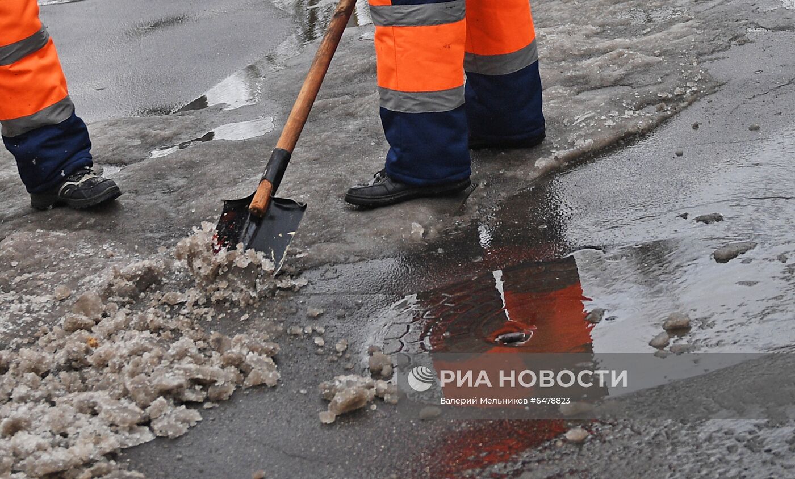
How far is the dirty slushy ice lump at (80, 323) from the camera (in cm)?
727.1
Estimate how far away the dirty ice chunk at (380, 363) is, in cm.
709.5
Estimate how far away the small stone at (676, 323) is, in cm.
706.3
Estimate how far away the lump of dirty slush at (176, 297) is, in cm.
738.9
